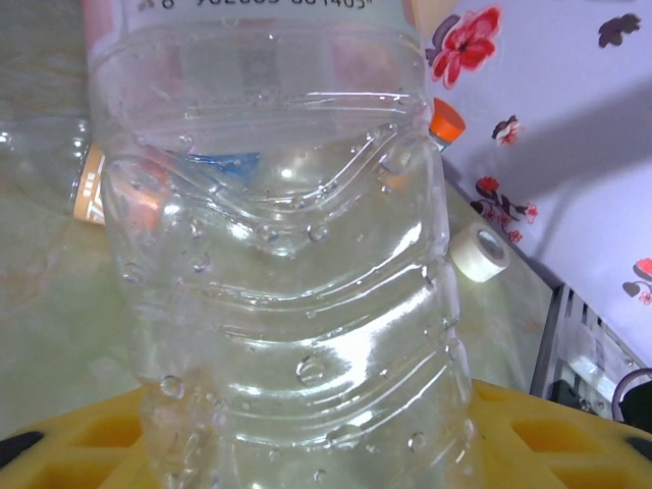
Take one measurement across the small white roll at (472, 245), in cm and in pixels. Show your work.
Actual size ≈ 6.7 cm
Opposite edges: (460, 230), (496, 274)
Apparent size = sqrt((496 - 460)^2 + (274 - 230)^2) = 57 px
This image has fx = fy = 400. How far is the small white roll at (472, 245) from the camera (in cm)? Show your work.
Depth = focal length * actual size / apparent size = 400 * 6.7 / 57 = 47.0 cm
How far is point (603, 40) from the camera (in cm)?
49.1
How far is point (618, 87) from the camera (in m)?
0.500
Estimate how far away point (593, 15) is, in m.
0.487
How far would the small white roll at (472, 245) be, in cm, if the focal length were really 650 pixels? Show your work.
Depth = focal length * actual size / apparent size = 650 * 6.7 / 57 = 76.4 cm
